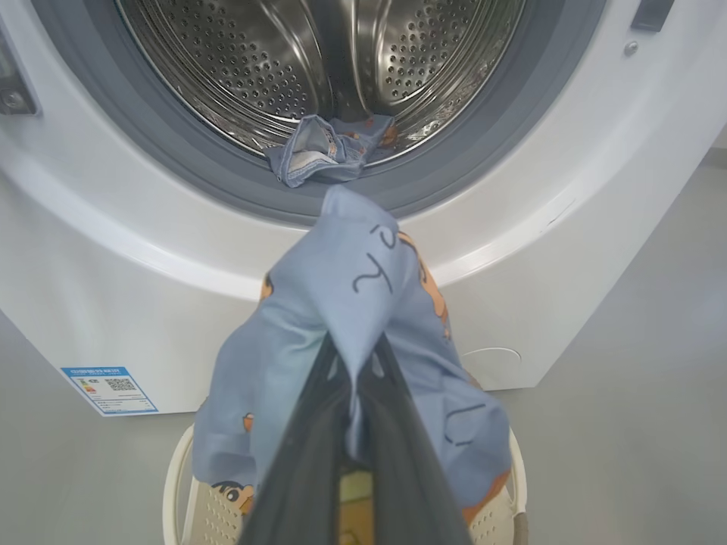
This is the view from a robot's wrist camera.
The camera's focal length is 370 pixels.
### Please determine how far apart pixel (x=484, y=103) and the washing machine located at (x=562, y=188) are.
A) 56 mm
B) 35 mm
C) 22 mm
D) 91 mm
D)

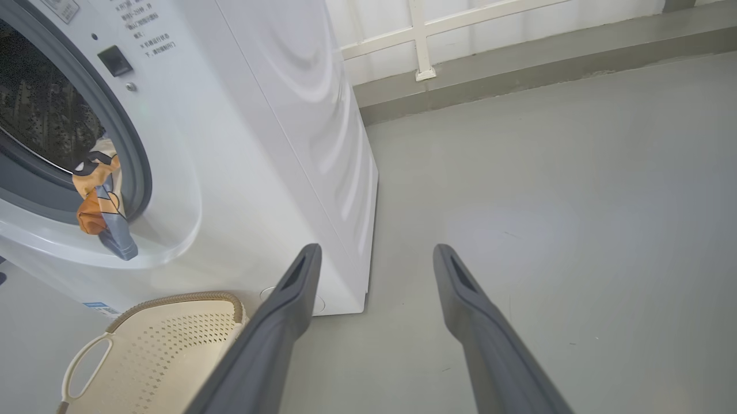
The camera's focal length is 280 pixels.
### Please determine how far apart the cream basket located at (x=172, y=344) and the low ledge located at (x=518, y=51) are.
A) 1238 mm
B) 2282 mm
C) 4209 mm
A)

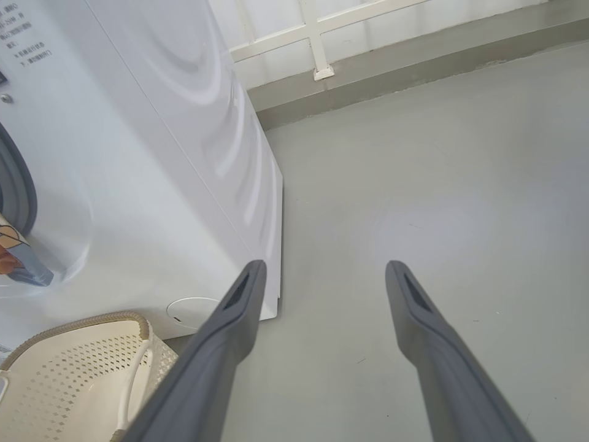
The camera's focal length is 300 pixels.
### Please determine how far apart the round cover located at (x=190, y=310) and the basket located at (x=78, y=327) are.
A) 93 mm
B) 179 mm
B)

